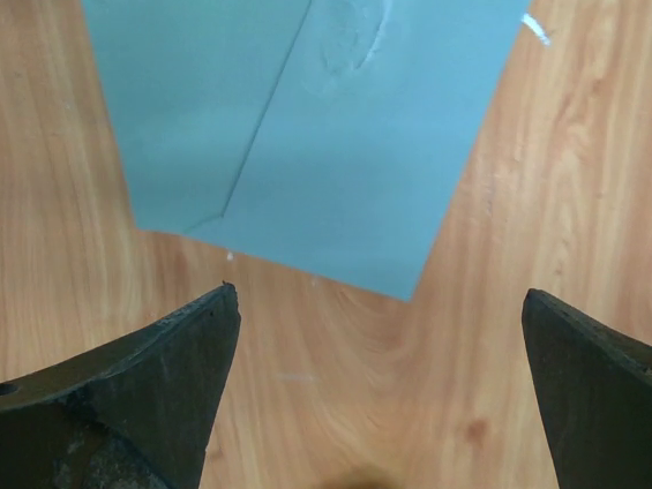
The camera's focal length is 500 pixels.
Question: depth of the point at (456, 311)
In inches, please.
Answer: Roughly 9.5in

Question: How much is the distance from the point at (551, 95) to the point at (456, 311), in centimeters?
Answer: Roughly 10.9cm

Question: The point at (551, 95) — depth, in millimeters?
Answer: Roughly 203mm

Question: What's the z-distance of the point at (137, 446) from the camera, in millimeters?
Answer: Roughly 95mm

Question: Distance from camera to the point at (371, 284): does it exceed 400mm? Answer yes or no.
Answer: No

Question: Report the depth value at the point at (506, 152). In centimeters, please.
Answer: Roughly 21.2cm

